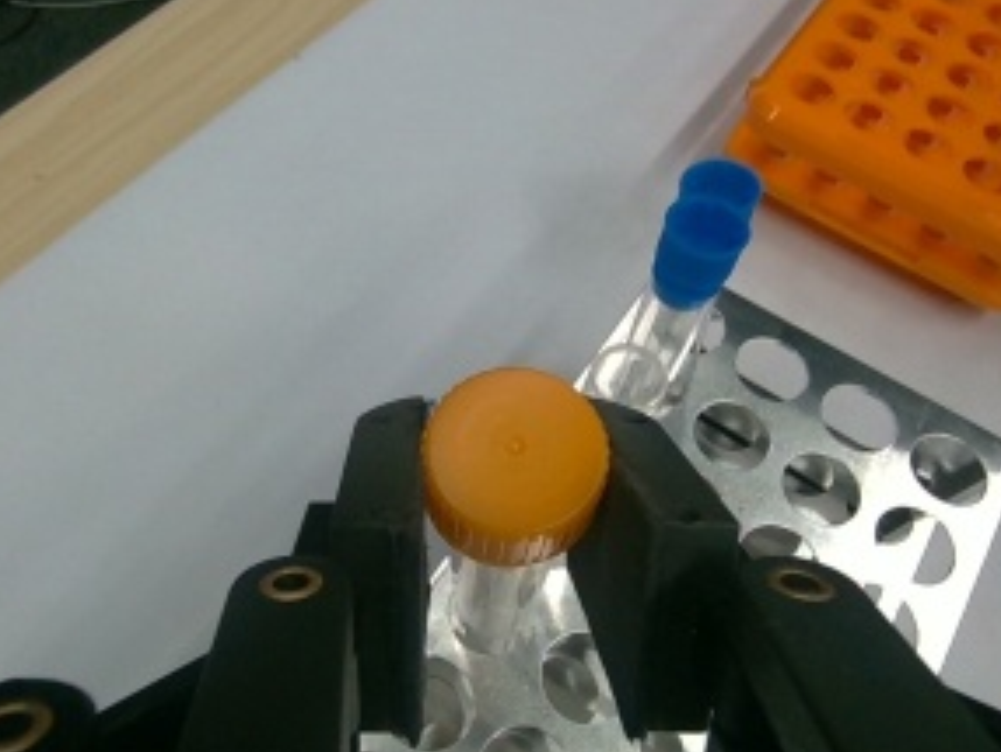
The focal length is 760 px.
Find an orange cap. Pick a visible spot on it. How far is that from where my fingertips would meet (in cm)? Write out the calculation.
Where the fingertips would meet: pixel (495, 463), depth: about 11.4 cm
Orange cap: pixel (516, 456), depth: about 9.1 cm
Ahead = object depth - fingertip depth = 9.1 - 11.4 = -2.3 cm
Right of the fingertips: about 0.1 cm
Down from the fingertips: about -0.2 cm
Straight-line distance = sqrt(ahead^2 + right^2 + down^2) = sqrt((-2.3)^2 + 0.1^2 + (-0.2)^2) = 2.3 cm
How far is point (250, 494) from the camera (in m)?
0.25
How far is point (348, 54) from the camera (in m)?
0.35
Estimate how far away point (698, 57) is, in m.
0.35
